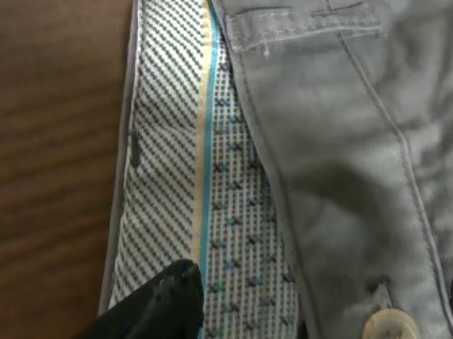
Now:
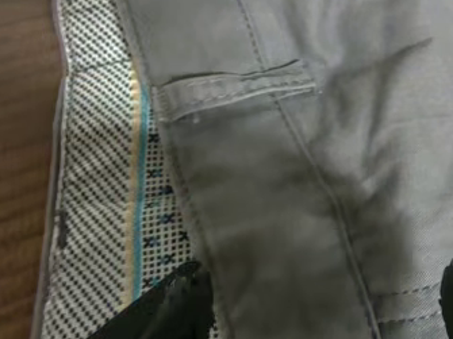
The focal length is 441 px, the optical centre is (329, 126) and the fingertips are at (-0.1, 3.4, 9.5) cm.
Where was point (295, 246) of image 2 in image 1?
[365, 181]
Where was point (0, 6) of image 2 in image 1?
out of view
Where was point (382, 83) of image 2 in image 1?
[451, 28]
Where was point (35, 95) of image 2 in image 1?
[107, 17]
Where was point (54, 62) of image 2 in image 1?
out of view
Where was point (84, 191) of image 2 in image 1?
[155, 114]
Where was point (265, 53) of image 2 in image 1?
out of view
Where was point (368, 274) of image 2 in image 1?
[433, 213]
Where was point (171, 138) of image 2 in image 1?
[242, 66]
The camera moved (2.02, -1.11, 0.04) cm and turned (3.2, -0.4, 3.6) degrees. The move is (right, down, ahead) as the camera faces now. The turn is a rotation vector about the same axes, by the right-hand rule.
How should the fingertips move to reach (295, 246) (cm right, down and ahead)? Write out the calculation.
In image 1: (365, 181)
Lens distortion: small
Without the rotation = (365, 181) rotated by (-3.2, 0.4, -3.6) degrees = (373, 204)
Disparity in x = 373 - 295 = 78 px
Pixels from centre = 373 - 329 = 44 px
Depth = (focal length * move right - pixels from centre * move ahead) / disparity = (441 * 2.02 - 44 * 0.04) / 78 = (890.82 - 1.76) / 78 = 889.06 / 78 = 11.4 cm
Right of the camera = (x - centre x) * depth / focal length = (295 - 329) * 11.4 / 441 = -0.9 cm
Down from the camera = (y - centre y) * depth / focal length = (246 - 126) * 11.4 / 441 = 3.1 cm
From the fingertips = (right, down, depth) - fingertips = (-0.9, 3.1, 11.4) - (-0.1, 3.4, 9.5) = (-0.8, -0.3, 1.9) cm
Between the fingers? no
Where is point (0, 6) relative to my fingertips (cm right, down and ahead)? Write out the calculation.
In image 1: out of view, so can't triangulate
Estimated depth: about 12.5 cm
Right of the camera: about -9.5 cm
Down from the camera: about -3.5 cm
From the fingertips = (right, down, depth) - fingertips = (-9.5, -3.5, 12.5) - (-0.1, 3.4, 9.5) = (-9.4, -6.9, 3.0) cm
Between the fingers? no
